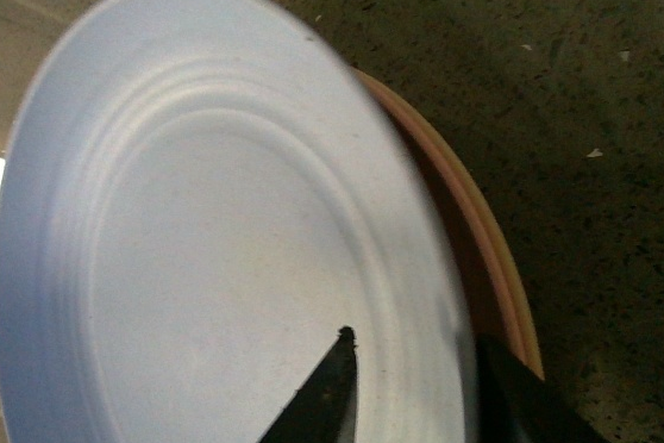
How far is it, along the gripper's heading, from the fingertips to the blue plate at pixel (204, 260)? About 6.8 cm along the axis.
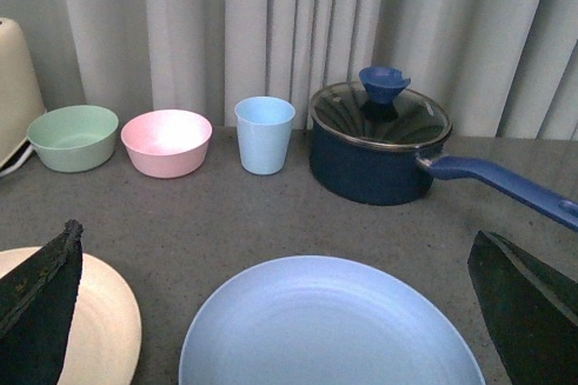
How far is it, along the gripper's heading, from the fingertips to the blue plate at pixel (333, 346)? About 17.5 cm along the axis.
